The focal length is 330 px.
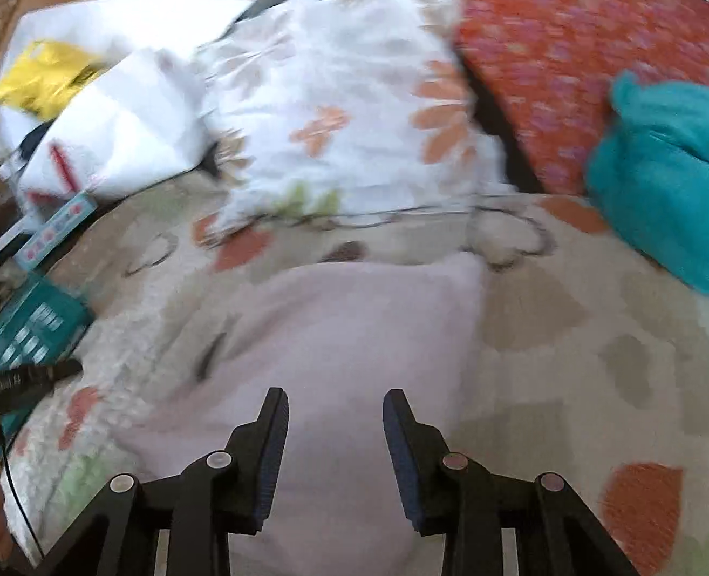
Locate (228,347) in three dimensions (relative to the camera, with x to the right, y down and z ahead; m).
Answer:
(-0.104, 0.049, 0.257)

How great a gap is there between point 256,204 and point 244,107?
6.52 inches

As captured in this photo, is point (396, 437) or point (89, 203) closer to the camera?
point (396, 437)

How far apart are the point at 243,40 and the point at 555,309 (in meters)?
0.57

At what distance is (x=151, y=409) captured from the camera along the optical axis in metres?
0.27

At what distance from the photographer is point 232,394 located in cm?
21.7

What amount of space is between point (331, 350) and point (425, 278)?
0.345 ft

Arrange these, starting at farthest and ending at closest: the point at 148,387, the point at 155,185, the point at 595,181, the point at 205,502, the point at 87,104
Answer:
the point at 155,185
the point at 87,104
the point at 595,181
the point at 148,387
the point at 205,502

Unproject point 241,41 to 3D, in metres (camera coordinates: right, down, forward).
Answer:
(-0.172, -0.406, 0.406)

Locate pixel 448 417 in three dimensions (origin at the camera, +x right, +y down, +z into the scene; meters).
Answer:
(0.065, 0.086, 0.206)

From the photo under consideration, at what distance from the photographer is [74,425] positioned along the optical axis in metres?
0.26

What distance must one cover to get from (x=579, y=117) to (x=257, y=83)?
475 mm

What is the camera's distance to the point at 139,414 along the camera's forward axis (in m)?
0.27

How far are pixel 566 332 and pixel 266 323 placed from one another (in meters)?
0.26

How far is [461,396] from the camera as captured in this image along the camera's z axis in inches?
8.78

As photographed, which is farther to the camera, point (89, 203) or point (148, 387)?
point (89, 203)

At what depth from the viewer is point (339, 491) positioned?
160 millimetres

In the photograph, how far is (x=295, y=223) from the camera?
462mm

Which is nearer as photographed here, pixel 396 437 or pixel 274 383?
pixel 396 437

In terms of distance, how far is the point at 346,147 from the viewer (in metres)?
0.39

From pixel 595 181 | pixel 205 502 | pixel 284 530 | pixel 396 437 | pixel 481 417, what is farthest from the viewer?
pixel 595 181

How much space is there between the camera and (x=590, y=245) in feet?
1.01

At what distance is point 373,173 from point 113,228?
1.766 ft
